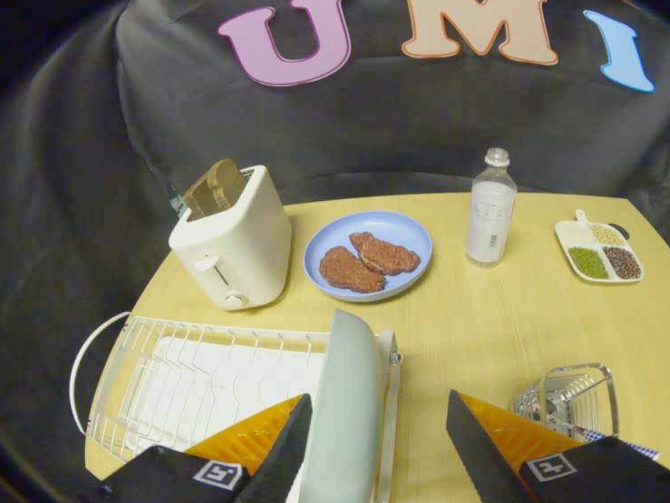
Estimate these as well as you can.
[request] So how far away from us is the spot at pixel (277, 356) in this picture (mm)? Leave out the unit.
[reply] 362
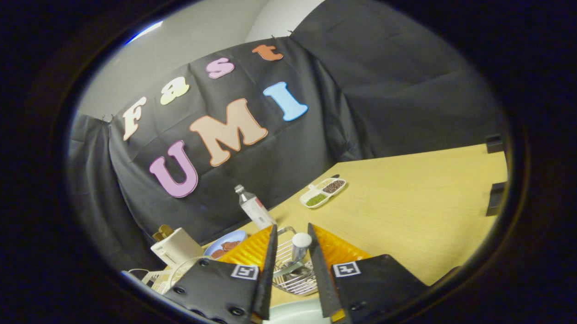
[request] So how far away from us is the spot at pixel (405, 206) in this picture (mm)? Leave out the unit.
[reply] 209
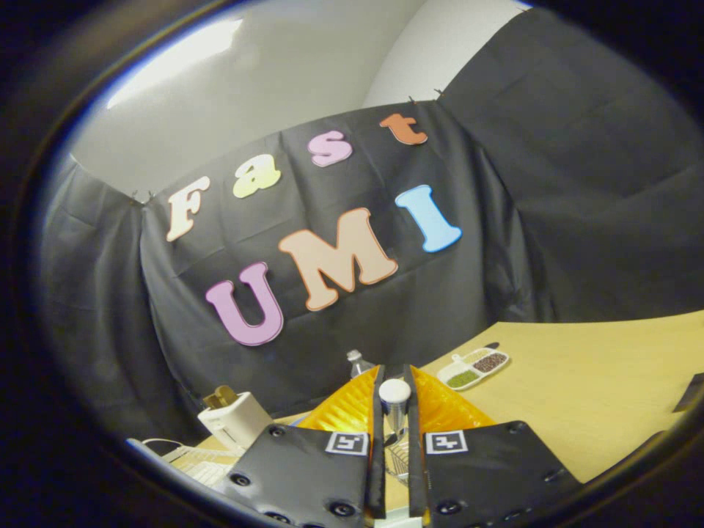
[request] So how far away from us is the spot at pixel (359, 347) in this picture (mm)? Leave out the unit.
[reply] 806
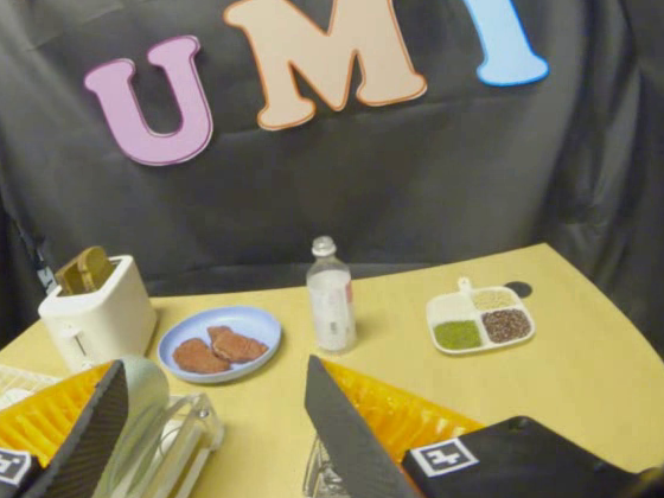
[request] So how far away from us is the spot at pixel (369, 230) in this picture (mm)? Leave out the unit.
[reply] 879
